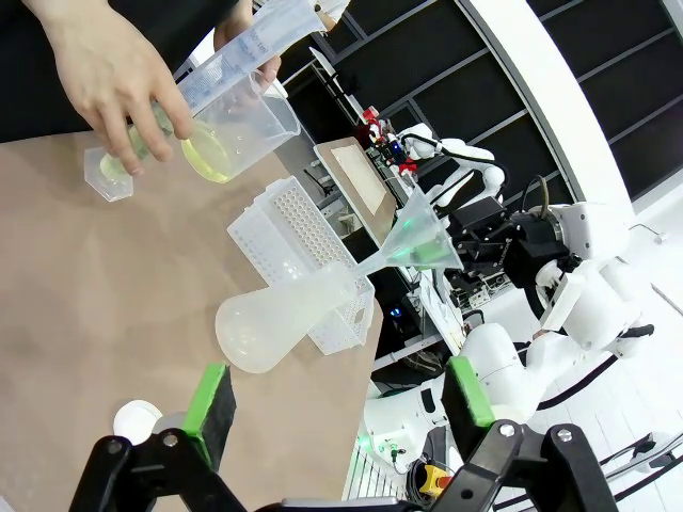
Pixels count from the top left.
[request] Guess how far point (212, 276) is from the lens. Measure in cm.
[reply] About 48.9 cm.
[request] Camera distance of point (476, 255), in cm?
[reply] About 41.3 cm from the camera.
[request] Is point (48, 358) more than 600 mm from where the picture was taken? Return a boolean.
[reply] false
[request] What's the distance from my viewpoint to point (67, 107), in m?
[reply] Around 0.324 m.
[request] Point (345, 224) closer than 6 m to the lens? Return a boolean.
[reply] true
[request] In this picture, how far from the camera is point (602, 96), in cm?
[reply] The depth is 339.3 cm.
